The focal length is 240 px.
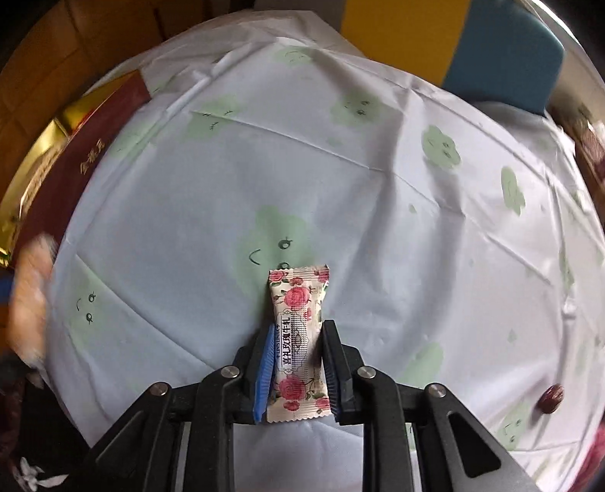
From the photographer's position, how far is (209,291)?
0.12 metres

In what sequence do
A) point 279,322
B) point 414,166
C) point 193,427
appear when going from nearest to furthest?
point 193,427 < point 279,322 < point 414,166

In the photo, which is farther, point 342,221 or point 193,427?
point 342,221

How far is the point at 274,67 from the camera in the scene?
21.4 centimetres

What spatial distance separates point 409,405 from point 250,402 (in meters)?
0.05

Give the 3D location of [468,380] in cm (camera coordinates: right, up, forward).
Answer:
(10.6, -8.1, 10.4)

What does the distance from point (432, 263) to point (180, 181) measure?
178 millimetres

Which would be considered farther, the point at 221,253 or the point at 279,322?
the point at 221,253

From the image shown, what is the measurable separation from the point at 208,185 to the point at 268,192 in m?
0.04

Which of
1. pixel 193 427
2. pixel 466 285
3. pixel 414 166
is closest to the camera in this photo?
pixel 193 427

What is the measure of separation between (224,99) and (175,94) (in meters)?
0.08

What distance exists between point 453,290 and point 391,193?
77 millimetres

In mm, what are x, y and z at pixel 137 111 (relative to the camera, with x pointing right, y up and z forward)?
(-189, 162, 193)

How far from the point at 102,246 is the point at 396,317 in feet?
0.66

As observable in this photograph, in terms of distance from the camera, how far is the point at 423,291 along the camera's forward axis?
0.13m

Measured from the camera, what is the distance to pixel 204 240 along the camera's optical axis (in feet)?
0.43

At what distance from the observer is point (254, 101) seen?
0.611ft

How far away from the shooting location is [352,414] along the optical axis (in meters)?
0.06

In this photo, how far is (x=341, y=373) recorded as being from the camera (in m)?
0.07

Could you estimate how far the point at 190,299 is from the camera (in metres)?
0.12

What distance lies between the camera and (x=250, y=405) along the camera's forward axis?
0.06m

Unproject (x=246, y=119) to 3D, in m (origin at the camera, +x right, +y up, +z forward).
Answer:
(-0.046, 0.108, 0.176)

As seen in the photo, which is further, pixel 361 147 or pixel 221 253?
pixel 361 147
